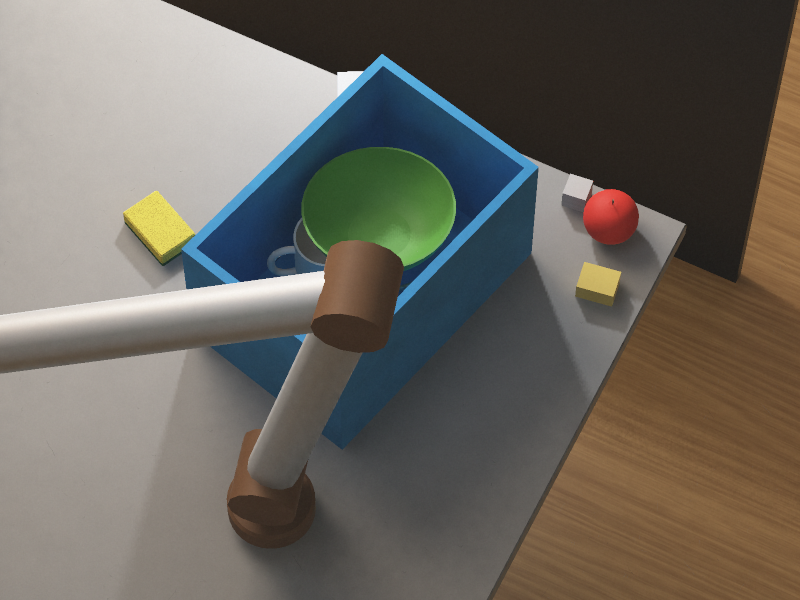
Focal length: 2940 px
(1) Camera distance of the bowl at (380, 203) in cm? A rough figure will do.
Solution: 380
(2) How much is the distance from the sponge at (158, 227) to the spot at (451, 157) in cm? A rough figure will do.
Solution: 40
(3) Depth of the spot at (117, 541) from the viewer in cm? A rough figure will do.
Solution: 368
(4) Find the distance between the sponge at (158, 227) and the camera. Report lengths in cm. A rough figure will do.
Solution: 387
(5) How far does the spot at (362, 90) lie from the point of view of this shot in cm? A rough figure will do.
Solution: 376
(6) What's the z-distance of the spot at (451, 157) from the camera in cm? A rough figure will do.
Solution: 381
(7) In this image, is the block at (598, 284) over 900 cm away from the camera? Write 1 for yes and 0 for no.
Solution: 0
